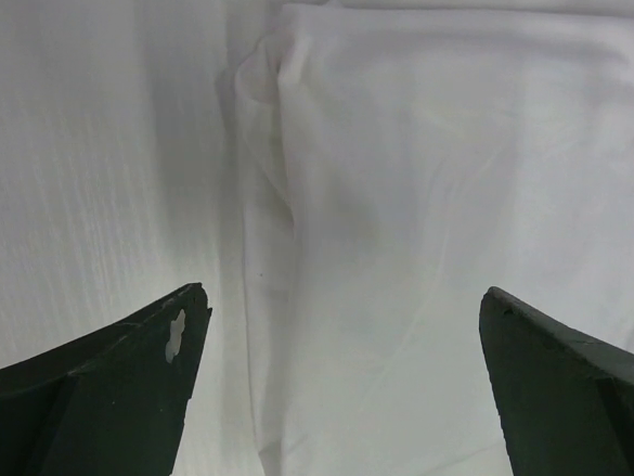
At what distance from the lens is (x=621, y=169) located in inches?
9.48

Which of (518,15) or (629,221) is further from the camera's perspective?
(629,221)

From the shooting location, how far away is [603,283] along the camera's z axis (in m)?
0.253

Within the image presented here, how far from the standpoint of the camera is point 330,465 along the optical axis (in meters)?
0.216

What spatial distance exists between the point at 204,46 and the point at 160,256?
84mm

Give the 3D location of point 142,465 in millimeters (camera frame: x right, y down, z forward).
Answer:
(-39, 51, 105)

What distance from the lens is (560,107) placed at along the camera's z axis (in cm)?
22.8

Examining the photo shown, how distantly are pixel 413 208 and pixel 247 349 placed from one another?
10.0 centimetres

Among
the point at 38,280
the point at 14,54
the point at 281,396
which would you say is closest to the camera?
the point at 14,54

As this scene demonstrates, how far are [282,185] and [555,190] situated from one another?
0.139 m

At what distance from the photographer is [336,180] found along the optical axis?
201 mm

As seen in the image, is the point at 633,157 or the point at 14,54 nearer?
the point at 14,54

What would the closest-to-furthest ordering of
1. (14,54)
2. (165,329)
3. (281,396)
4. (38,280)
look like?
1. (165,329)
2. (14,54)
3. (38,280)
4. (281,396)

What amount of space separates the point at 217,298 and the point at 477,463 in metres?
0.223

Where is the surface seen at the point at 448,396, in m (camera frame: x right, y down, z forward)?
(0.065, 0.078, 0.227)

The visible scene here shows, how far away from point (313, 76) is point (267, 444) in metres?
0.180

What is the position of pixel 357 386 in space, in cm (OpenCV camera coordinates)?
(1.8, 6.8, 21.2)

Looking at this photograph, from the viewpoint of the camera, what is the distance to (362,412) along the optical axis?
0.215 meters

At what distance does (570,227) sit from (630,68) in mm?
89

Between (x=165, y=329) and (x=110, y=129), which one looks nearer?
(x=165, y=329)

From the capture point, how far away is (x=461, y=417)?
0.233m

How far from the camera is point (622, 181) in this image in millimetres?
242

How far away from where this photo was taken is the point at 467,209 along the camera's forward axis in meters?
0.218
